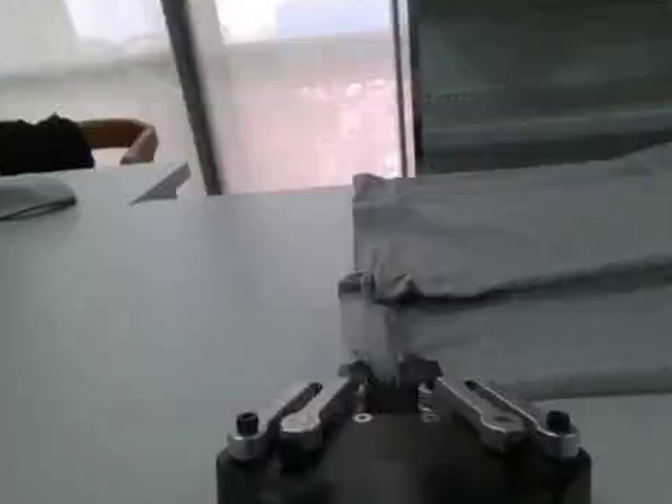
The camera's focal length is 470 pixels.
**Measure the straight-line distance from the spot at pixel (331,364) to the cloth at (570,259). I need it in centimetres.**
17.6 centimetres

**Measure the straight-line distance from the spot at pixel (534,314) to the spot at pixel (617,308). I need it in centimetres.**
4.6 centimetres

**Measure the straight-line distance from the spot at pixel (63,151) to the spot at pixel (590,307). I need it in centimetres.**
159.9 centimetres

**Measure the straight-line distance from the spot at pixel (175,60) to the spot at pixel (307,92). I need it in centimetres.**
44.6 centimetres

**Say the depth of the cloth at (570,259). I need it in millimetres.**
301 millimetres

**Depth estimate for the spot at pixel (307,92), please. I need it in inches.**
61.9 inches

